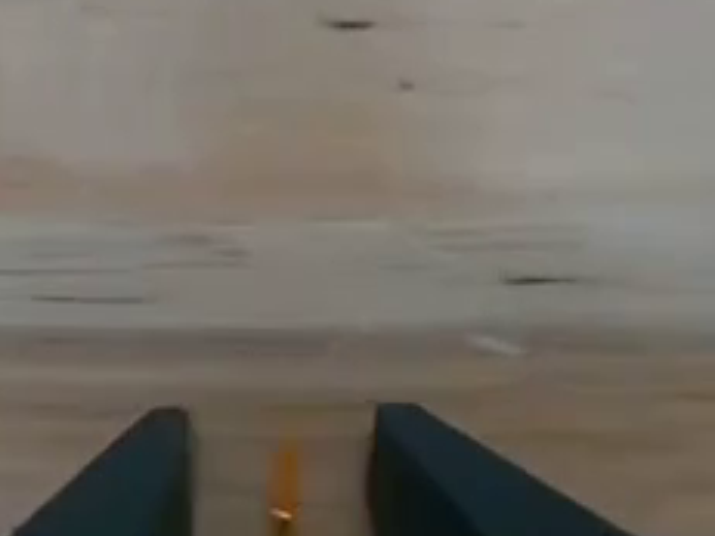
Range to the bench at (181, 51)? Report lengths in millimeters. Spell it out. One hundred one millimetres
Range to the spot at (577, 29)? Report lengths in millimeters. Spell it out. One hundred four millimetres
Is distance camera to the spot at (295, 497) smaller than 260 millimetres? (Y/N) Y
